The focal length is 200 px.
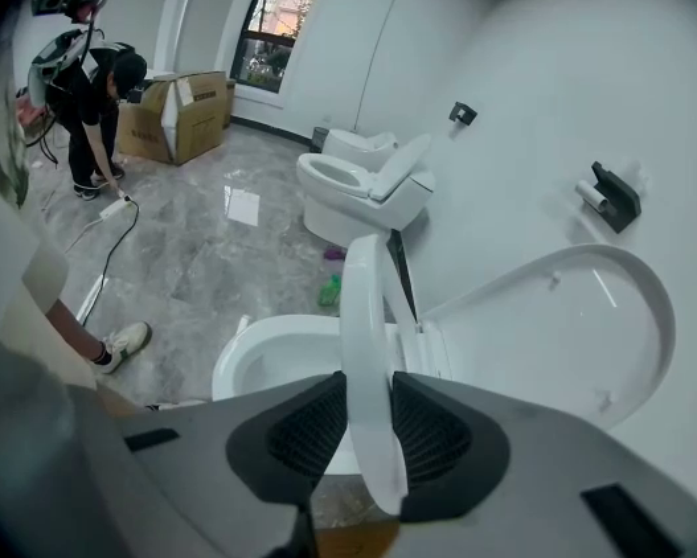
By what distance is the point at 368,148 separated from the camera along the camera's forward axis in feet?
5.173

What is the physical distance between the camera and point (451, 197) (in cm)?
106.5

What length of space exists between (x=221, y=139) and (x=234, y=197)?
1003 mm

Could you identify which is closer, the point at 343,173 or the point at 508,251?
the point at 508,251

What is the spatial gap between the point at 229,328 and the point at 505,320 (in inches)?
39.65

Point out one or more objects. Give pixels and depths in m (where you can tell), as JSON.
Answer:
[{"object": "white toilet seat", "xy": [360, 298]}, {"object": "raised lid", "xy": [581, 332]}, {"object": "bowl", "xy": [270, 352], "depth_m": 0.474}]

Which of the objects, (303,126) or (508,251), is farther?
(303,126)

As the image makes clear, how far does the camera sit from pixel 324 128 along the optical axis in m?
2.047

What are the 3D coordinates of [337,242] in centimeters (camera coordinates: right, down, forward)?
(-7.4, -25.0, 136.8)

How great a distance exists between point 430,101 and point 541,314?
2.416 metres

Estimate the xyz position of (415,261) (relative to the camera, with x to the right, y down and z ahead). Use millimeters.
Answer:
(454, -122, 1300)

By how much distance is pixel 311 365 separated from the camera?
0.576m

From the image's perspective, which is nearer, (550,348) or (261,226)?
(550,348)

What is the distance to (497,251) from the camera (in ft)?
2.265

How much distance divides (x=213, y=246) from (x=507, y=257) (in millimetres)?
1426

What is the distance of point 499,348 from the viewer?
375 mm

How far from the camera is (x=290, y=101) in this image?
6.133 ft

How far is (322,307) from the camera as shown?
105.5 cm
